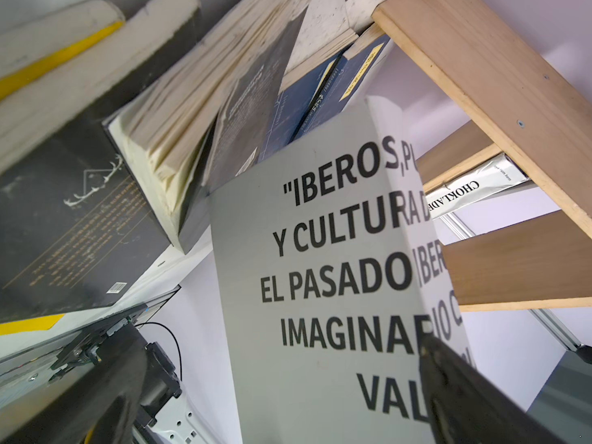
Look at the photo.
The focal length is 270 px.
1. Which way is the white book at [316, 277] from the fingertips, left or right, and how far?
1.7 cm to the right.
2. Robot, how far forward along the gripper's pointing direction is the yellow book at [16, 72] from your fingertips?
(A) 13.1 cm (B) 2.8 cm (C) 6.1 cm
B
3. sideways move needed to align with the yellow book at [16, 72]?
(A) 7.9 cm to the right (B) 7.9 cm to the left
B
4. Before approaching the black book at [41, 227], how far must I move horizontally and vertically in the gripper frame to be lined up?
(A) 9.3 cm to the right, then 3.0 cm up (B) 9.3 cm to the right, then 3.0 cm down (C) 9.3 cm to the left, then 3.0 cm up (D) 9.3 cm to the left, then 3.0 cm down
C
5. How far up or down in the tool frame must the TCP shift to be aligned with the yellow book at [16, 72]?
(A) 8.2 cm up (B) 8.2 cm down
A
